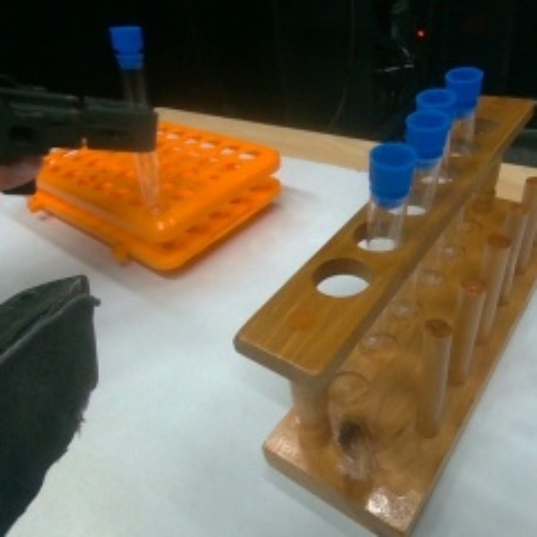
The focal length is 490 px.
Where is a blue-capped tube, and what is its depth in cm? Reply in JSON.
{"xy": [392, 155], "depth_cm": 17.4}
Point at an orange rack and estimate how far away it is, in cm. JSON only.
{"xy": [220, 186], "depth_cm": 33.4}
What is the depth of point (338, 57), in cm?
149.1
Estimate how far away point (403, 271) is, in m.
0.19
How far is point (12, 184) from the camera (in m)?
0.25
